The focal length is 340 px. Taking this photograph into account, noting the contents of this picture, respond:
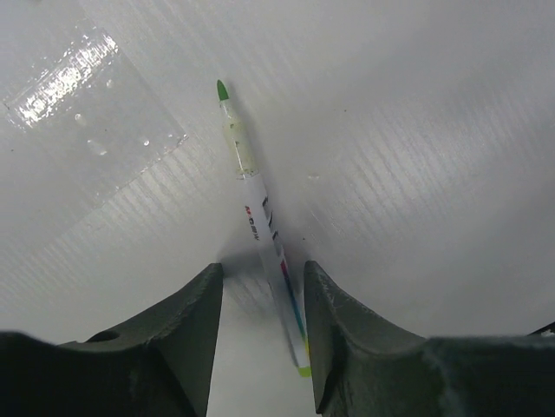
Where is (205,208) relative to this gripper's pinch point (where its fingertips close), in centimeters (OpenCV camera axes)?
(-2.3, -2.6, -1.0)

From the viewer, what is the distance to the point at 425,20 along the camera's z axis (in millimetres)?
115

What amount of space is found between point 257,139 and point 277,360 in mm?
108

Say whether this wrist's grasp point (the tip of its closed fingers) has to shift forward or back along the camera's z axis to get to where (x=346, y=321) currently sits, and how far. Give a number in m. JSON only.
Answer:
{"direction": "back", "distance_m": 0.063}

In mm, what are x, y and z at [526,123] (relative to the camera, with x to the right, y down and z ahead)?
(93, -33, 127)

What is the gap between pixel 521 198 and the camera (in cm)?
13.7

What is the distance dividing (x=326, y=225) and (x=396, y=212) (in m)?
0.03

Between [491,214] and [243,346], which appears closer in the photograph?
[491,214]

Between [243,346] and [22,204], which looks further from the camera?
[243,346]

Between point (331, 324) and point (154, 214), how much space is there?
0.09 meters

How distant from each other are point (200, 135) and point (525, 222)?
0.455 ft

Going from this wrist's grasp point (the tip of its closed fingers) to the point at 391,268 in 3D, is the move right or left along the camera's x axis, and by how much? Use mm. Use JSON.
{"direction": "right", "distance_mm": 56}

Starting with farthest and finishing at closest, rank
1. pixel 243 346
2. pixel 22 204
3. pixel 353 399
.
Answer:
pixel 243 346, pixel 22 204, pixel 353 399

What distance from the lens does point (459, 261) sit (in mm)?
147

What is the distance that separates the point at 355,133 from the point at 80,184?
0.11 meters

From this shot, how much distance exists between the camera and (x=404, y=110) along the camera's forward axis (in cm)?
12.6

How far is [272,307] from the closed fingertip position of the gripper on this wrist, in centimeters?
2.1

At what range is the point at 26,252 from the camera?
0.15 meters

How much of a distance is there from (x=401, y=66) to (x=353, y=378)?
0.11 metres

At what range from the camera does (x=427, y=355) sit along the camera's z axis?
3.9 cm

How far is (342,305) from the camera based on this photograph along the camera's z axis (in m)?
0.10

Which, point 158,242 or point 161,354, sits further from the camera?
point 158,242

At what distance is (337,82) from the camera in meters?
0.12

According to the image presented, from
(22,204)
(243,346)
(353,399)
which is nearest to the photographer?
(353,399)

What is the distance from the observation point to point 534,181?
135 mm

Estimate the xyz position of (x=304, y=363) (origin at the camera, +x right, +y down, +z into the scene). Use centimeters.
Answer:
(1.1, 7.4, 16.4)

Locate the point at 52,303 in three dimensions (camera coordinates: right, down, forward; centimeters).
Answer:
(-10.6, 4.3, 15.4)
